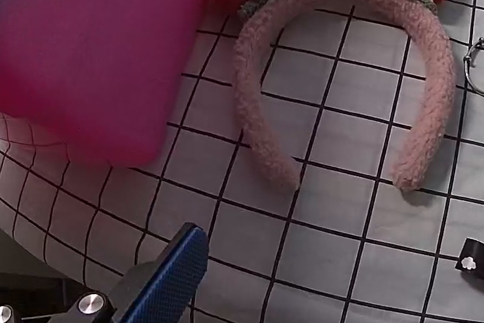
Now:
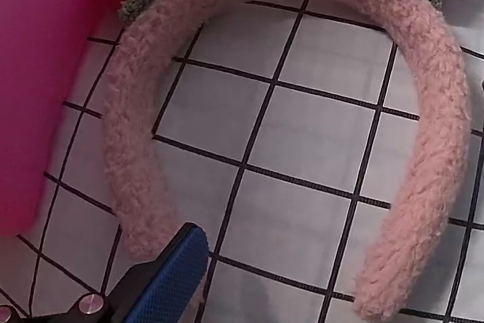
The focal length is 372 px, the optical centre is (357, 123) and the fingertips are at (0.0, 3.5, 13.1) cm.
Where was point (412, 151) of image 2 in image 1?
[422, 95]
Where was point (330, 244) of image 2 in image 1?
[376, 150]
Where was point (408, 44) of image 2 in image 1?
[418, 35]
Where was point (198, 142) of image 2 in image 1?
[290, 94]
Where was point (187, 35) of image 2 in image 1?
[278, 29]
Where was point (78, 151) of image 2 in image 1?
[198, 104]
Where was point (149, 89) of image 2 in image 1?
[258, 61]
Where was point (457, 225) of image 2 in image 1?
[451, 139]
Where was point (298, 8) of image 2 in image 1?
[348, 14]
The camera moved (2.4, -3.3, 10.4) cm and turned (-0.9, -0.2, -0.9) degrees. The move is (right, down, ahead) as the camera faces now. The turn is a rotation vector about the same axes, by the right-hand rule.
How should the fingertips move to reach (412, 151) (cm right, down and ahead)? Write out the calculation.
In image 1: (422, 95)
Lens distortion: small
With the camera's turn undone = (422, 95) rotated by (0.9, 0.2, 0.9) degrees = (424, 90)
Disparity in y = 90 − 151 = -61 px
Pixels from centre = 90 − 123 = -33 px
Depth = (focal length × move down − pixels from centre × move ahead) / disparity = (372 × (-3.3) − (-33) × 10.4) / (-61) = (-1227.6 − (-343.2)) / (-61) = -884.4 / (-61) = 14.5 cm
Right of the camera = (x − centre x) × depth / focal length = (412 − 357) × 14.5 / 372 = 2.1 cm
Down from the camera = (y − centre y) × depth / focal length = (151 − 123) × 14.5 / 372 = 1.1 cm
Offset = (right, down, depth) − fingertips = (2.1, 1.1, 14.5) − (0.0, 3.5, 13.1) = (2.1, -2.4, 1.4) cm
If I closed now, would that point be between the fingertips? no
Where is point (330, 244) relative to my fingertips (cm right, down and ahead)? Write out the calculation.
In image 1: (376, 150)
Lens distortion: small
With the camera's turn undone = (376, 150) rotated by (0.9, 0.2, 0.9) degrees = (377, 144)
Disparity in y = 144 − 244 = -100 px
Pixels from centre = 144 − 123 = 21 px
Depth = (focal length × move down − pixels from centre × move ahead) / disparity = (372 × (-3.3) − 21 × 10.4) / (-100) = (-1227.6 − 218.4) / (-100) = -1446 / (-100) = 14.5 cm
Right of the camera ≈ -1.1 cm
Down from the camera ≈ 4.9 cm
Offset = (right, down, depth) − fingertips = (-1.1, 4.9, 14.5) − (0.0, 3.5, 13.1) = (-1.1, 1.4, 1.4) cm
If I closed now, would that point be between the fingertips? maybe
